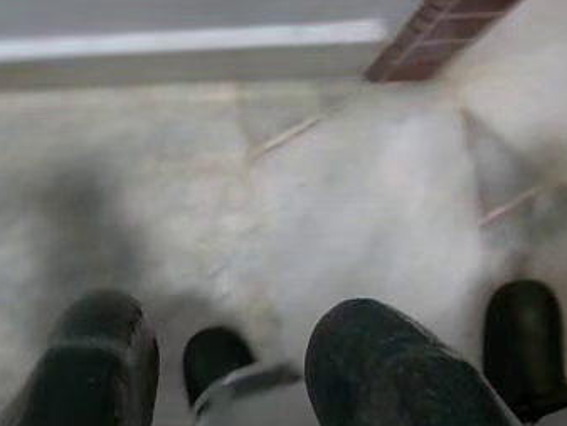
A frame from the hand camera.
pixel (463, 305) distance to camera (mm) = 686
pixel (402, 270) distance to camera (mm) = 681
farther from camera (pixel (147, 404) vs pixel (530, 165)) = pixel (530, 165)
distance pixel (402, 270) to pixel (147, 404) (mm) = 612
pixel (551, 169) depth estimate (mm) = 713
